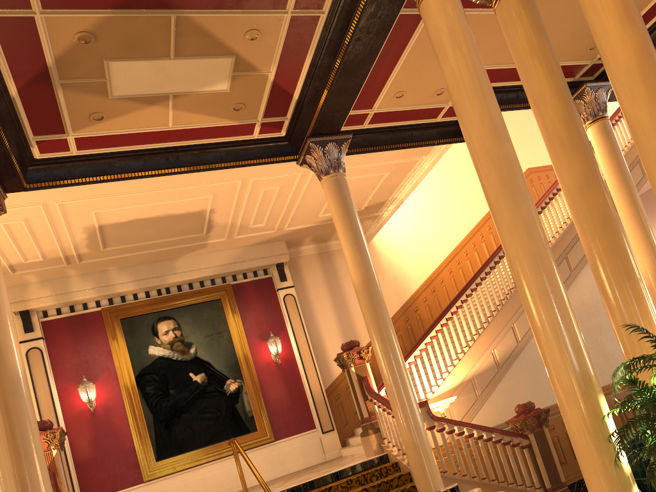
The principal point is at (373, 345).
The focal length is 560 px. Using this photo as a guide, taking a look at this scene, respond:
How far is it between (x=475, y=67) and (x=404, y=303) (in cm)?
892

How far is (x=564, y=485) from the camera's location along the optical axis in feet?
25.4

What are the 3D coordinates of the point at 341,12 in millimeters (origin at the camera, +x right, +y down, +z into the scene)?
(-358, -3431, 5743)

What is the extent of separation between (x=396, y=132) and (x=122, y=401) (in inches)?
274

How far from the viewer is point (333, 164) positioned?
7.60 metres

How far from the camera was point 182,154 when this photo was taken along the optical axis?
732cm

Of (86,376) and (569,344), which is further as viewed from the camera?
(86,376)

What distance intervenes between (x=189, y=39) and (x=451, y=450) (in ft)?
21.4

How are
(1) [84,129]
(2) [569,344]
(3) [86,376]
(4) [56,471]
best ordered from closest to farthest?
(2) [569,344], (1) [84,129], (4) [56,471], (3) [86,376]

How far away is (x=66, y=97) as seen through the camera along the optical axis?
579cm

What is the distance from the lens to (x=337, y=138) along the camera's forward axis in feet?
24.9

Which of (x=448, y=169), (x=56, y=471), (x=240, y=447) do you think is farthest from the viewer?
(x=448, y=169)

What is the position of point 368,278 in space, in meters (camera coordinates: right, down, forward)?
(-0.05, -0.88, 7.40)

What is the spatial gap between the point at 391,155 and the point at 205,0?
4925 mm

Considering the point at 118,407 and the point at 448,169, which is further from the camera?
the point at 448,169

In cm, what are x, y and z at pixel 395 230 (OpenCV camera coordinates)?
(55, -283, 1381)

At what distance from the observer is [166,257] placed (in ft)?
35.9

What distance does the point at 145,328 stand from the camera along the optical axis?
1099cm

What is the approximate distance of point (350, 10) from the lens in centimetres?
564

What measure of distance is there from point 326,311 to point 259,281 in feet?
5.40

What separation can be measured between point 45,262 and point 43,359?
185 centimetres

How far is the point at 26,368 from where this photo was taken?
10056 millimetres

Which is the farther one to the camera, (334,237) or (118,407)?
(334,237)
